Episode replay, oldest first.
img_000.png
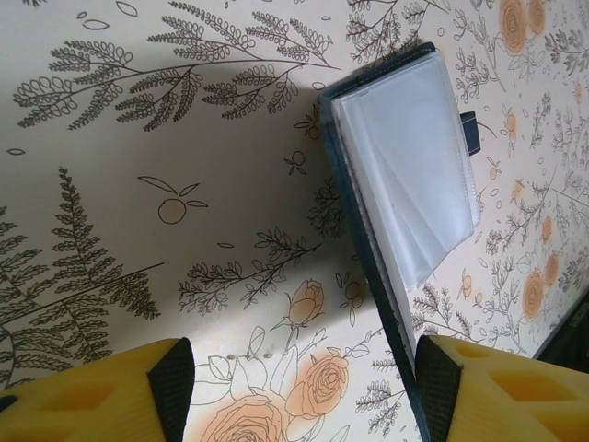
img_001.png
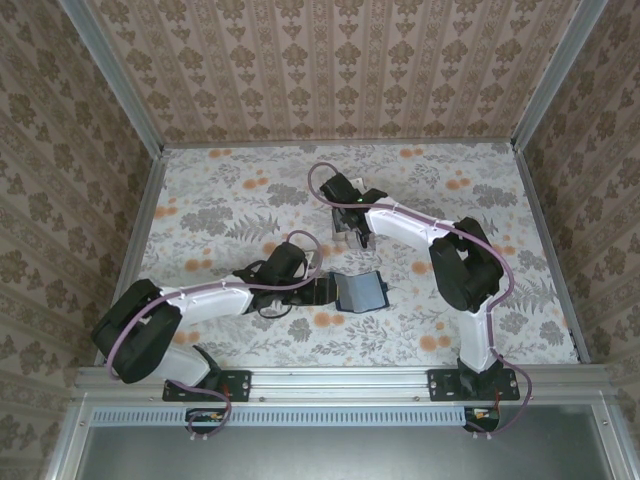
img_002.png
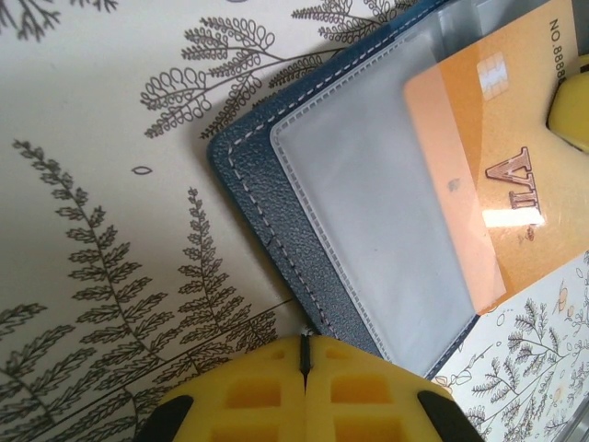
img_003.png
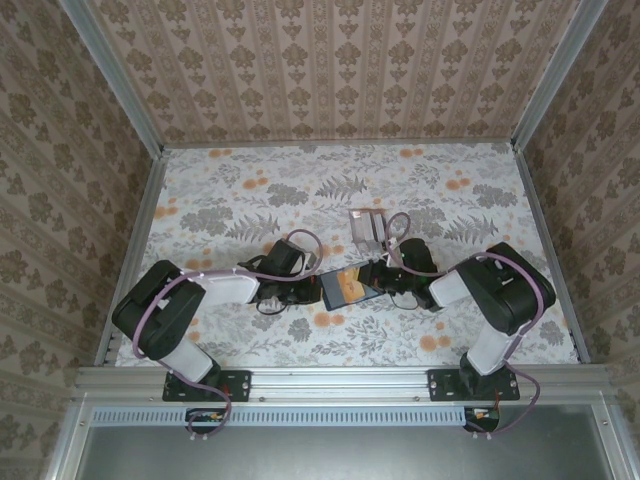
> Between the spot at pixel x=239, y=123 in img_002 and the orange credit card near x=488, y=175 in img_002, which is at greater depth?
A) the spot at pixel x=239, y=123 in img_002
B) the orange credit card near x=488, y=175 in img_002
B)
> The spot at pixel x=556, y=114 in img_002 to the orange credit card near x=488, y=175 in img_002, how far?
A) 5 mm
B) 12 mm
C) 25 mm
C)
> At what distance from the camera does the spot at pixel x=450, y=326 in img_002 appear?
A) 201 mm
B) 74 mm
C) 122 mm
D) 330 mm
C)
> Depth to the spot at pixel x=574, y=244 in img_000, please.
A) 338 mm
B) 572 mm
A)
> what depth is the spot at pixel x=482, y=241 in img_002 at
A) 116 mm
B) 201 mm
A)
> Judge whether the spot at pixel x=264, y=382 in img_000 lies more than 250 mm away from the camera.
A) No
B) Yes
A)
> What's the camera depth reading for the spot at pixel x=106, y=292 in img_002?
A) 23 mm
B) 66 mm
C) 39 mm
B)
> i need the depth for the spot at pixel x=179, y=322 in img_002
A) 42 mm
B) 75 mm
B)
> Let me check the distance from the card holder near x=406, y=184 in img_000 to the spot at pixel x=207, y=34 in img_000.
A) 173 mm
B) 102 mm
B)
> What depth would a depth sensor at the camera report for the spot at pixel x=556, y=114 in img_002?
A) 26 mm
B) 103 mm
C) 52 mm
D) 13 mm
B)
